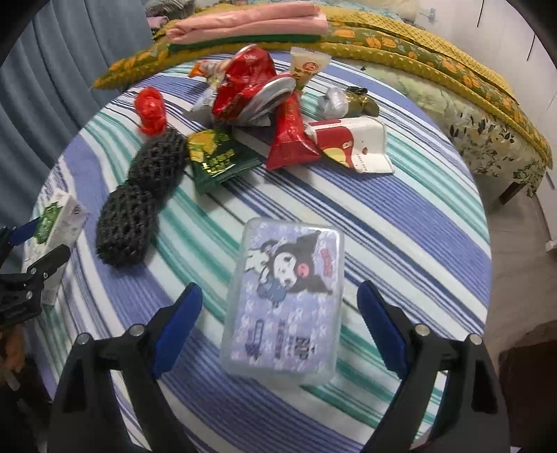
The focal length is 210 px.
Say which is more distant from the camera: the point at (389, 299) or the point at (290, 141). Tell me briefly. That would be the point at (290, 141).
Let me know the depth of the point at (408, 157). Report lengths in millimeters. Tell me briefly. The camera is 192 mm from the point at (408, 157).
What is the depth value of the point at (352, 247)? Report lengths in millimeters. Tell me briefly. It's about 150 mm away.
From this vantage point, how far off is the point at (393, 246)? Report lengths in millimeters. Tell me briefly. Estimated at 150 mm.
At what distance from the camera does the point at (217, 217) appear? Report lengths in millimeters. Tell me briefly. Looks like 162 mm.
